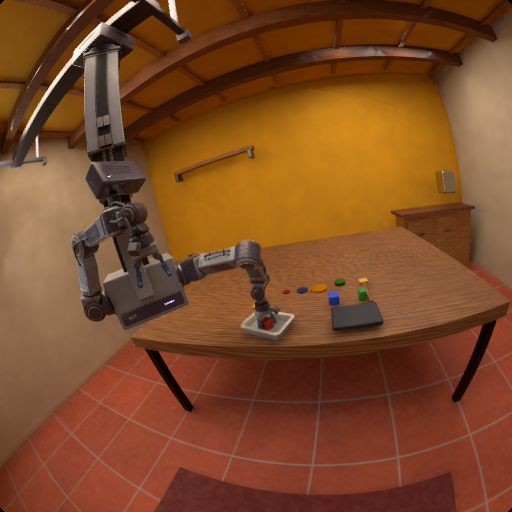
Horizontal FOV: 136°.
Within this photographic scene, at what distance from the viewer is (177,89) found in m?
1.922

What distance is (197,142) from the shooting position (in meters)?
3.010

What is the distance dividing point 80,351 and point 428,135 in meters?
5.398

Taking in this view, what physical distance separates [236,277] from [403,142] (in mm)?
2881

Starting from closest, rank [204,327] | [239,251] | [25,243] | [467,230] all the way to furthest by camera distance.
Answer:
[239,251] → [204,327] → [25,243] → [467,230]

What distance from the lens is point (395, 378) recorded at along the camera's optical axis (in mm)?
1185

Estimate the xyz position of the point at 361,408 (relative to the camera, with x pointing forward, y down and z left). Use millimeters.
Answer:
(1071, 1017, -703)

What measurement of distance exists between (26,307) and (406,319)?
3035mm

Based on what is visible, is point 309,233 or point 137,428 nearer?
point 137,428

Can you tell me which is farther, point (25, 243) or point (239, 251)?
point (25, 243)

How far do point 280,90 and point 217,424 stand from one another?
384.2cm

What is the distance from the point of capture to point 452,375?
0.938 meters

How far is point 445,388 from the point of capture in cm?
88.2

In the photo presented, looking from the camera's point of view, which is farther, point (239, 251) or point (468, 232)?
point (468, 232)

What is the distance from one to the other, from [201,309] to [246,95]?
2.978m

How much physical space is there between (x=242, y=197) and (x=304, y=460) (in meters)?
3.119

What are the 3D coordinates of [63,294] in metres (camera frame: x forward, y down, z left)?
(1.745, 0.438, 2.189)

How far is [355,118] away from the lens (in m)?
2.335

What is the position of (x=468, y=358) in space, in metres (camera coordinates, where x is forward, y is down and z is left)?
(0.970, 0.809, -1.677)

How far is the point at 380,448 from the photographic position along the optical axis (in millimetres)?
739

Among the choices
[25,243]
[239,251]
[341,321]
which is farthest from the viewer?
[25,243]

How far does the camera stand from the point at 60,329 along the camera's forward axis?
1610 mm

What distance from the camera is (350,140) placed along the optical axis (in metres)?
2.466
